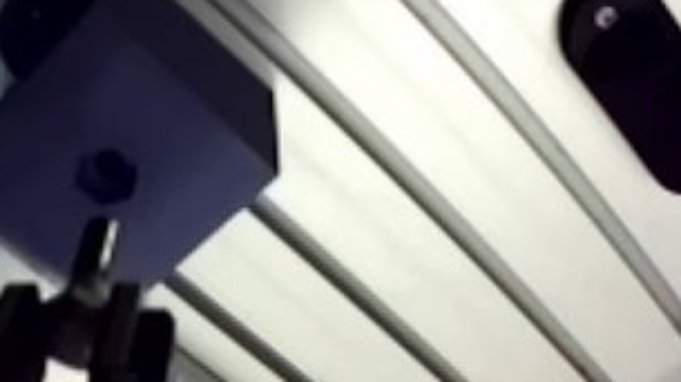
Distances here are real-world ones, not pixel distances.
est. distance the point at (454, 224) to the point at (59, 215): 17 centimetres
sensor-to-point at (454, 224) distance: 36 centimetres
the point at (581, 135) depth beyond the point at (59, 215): 8 centimetres
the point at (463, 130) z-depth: 33 centimetres
